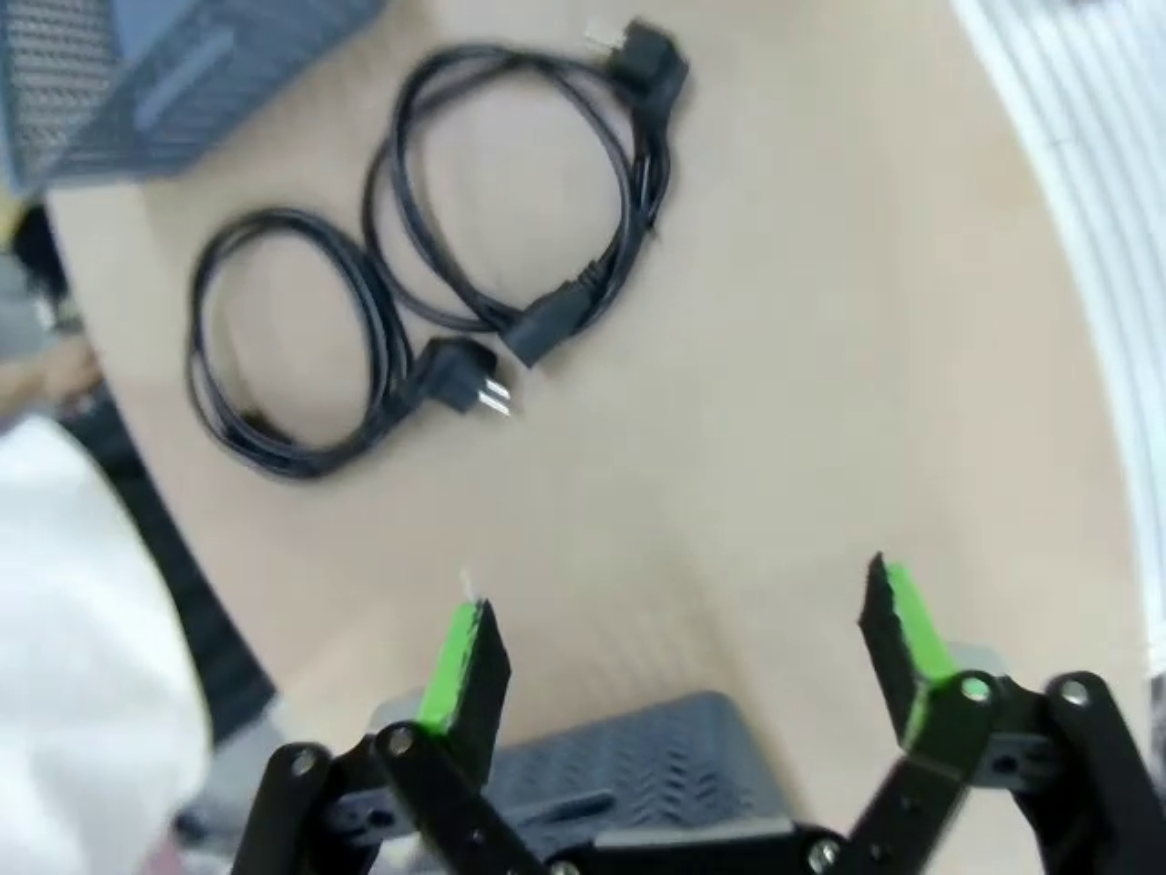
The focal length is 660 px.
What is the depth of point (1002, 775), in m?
0.085
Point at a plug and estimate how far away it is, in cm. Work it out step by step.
Position in the image: (456, 369)
Endpoints: (414, 373), (492, 376)
Size in pixels = √((492 - 414)² + (376 - 373)²) = 78 px
Actual size ≈ 4.0 cm
Depth = focal length · actual size / size in pixels = 660 · 4.0 / 78 = 33.8 cm
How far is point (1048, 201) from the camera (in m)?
0.274
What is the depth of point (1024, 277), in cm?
28.7
